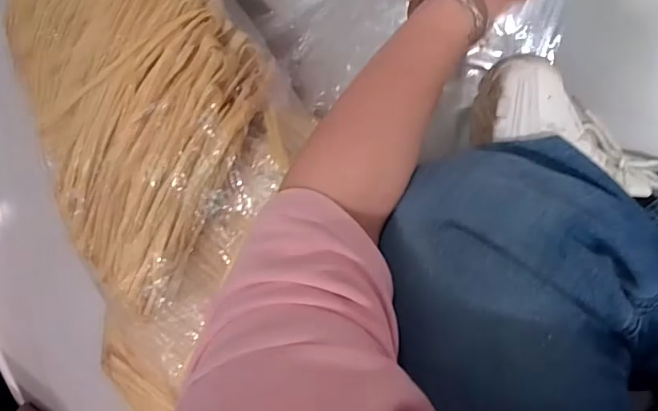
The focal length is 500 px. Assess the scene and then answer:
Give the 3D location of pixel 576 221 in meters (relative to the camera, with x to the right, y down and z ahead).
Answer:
(0.148, 0.011, 0.272)

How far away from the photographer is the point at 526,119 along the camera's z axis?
0.372 meters

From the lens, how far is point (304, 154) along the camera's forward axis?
30.0cm

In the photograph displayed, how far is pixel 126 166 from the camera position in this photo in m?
0.480

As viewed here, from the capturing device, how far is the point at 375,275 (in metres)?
0.258

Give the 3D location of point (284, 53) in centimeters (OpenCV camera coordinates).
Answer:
(-5.2, -15.3, 49.6)

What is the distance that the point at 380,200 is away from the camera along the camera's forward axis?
0.293 m

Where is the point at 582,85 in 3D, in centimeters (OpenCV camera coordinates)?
(24.2, -11.9, 42.4)

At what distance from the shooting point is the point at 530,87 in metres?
0.370

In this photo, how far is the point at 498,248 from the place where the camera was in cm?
27.2

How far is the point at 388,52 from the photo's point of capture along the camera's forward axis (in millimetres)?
343

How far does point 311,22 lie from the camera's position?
485mm
